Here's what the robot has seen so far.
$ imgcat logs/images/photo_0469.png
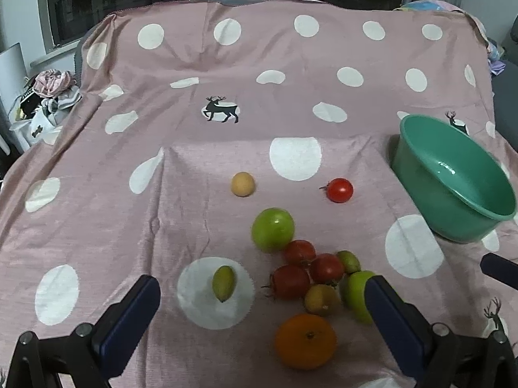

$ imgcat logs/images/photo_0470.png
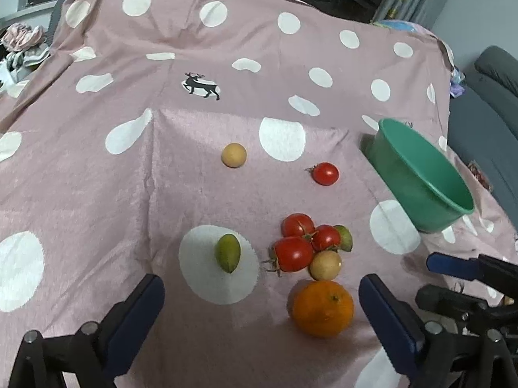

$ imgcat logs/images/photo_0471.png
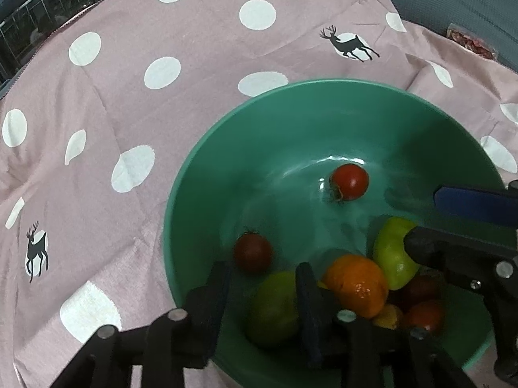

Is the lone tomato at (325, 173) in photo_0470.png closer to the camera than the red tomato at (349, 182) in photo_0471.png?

nope

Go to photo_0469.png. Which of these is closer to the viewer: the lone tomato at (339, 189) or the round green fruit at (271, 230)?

round green fruit

